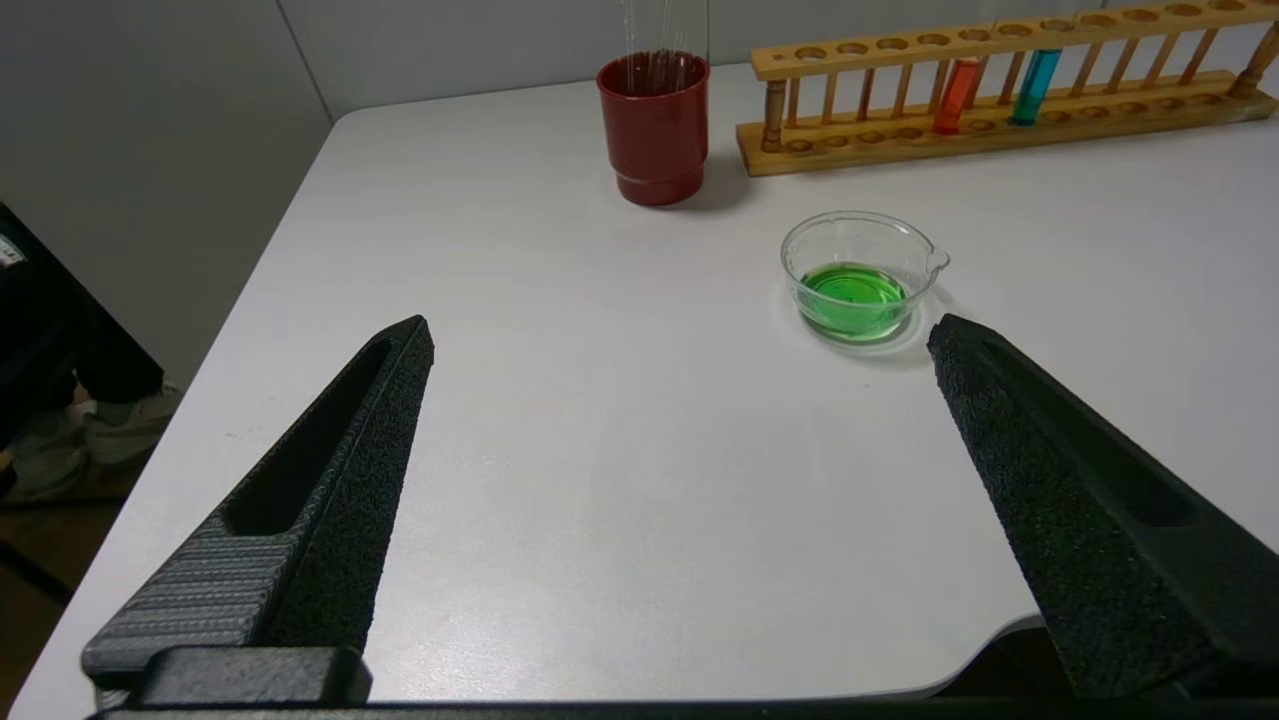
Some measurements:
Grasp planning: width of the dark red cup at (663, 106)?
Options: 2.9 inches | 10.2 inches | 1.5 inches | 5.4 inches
2.9 inches
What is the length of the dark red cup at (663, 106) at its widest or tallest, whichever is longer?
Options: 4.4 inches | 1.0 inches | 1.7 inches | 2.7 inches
4.4 inches
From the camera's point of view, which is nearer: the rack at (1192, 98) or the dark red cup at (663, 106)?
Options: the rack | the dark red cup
the dark red cup
